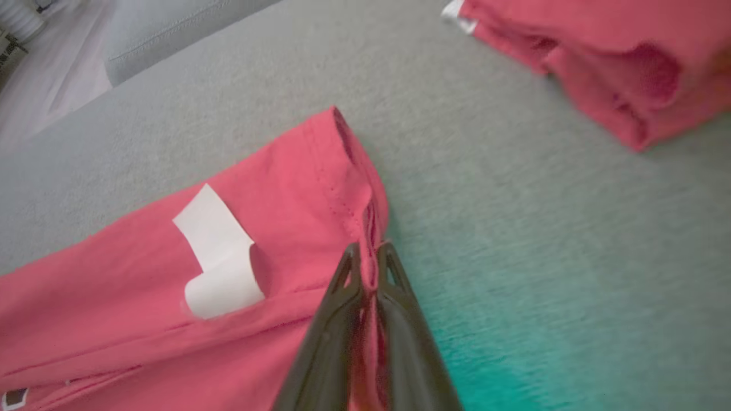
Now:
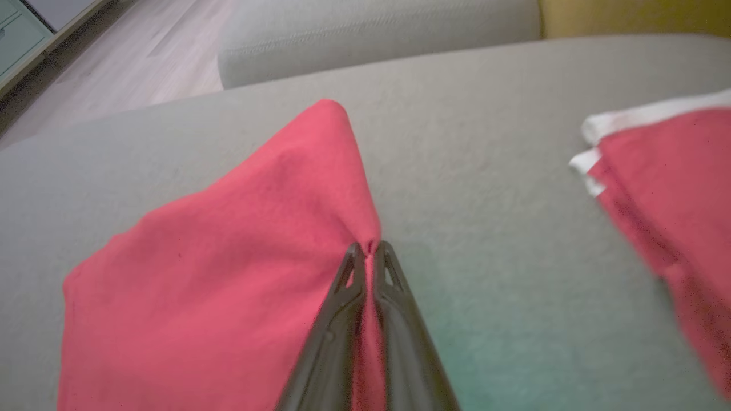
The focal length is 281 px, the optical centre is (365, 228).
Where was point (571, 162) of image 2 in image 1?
[443, 13]
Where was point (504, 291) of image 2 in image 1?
[406, 137]
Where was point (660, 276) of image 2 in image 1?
[545, 69]
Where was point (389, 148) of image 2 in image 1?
[273, 63]
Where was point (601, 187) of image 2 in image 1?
[474, 23]
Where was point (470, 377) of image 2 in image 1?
[391, 220]
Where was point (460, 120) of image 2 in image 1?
[336, 19]
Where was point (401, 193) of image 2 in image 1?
[291, 94]
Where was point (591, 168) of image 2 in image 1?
[460, 9]
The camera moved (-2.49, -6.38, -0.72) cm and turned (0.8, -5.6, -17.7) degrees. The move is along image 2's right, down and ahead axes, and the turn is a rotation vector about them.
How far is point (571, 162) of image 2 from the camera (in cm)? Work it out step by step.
In image 1: (443, 13)
Lens distortion: small
With the camera's turn undone = (443, 13) rotated by (-0.8, 5.6, 17.7) degrees = (536, 49)
Shift in y = 49 − 162 = -113 px
Pixels from centre = 49 − 228 = -179 px
Depth = (focal length × move down − pixels from centre × move ahead) ÷ shift = (281 × (-6.38) − (-179) × (-0.72)) ÷ (-113) = (-1792.78 − 128.88) ÷ (-113) = -1921.66 ÷ (-113) = 17.0 cm
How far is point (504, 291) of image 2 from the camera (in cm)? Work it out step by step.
In image 1: (406, 137)
Lens distortion: small
With the camera's turn undone = (406, 137) rotated by (-0.8, 5.6, 17.7) degrees = (460, 160)
Shift in y = 160 − 291 = -131 px
Pixels from centre = 160 − 228 = -68 px
Depth = (focal length × move down − pixels from centre × move ahead) ÷ shift = (281 × (-6.38) − (-68) × (-0.72)) ÷ (-131) = (-1792.78 − 48.96) ÷ (-131) = -1841.74 ÷ (-131) = 14.1 cm
